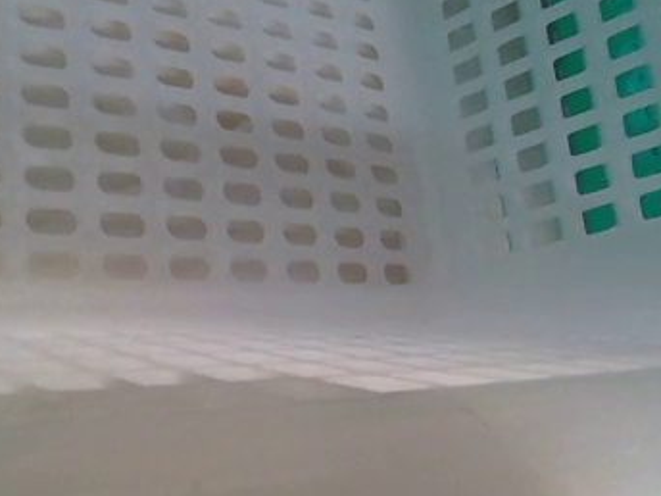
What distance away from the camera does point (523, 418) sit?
0.268ft

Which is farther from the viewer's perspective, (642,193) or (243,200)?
(642,193)

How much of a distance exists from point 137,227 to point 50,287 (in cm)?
2.5

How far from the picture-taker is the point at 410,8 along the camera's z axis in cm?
23.9

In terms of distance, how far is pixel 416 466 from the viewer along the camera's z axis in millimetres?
70

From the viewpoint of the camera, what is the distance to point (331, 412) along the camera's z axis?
0.071m

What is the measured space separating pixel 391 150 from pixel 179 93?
66 mm

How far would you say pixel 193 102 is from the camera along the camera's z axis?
18.3cm

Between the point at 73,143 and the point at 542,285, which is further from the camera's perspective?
the point at 542,285

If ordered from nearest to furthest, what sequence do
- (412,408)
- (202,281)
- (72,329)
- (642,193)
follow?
(412,408)
(72,329)
(202,281)
(642,193)

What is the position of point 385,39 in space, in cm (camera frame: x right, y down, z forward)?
(1.6, -6.1, 23.0)

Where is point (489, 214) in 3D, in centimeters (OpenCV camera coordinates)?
(4.6, -1.0, 23.1)

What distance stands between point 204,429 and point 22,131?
0.378ft

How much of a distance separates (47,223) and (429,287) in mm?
109

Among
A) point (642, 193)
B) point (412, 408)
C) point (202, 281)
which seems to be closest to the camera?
point (412, 408)

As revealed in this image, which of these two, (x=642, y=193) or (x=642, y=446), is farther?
(x=642, y=193)

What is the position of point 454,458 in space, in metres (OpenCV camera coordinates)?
(0.012, 0.020, 0.073)

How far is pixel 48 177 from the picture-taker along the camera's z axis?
15.7 centimetres

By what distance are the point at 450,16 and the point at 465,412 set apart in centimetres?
18.6

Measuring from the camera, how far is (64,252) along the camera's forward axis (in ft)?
0.509

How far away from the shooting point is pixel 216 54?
0.633ft

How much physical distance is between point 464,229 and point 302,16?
0.251 feet

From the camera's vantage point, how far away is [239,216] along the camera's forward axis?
184 millimetres
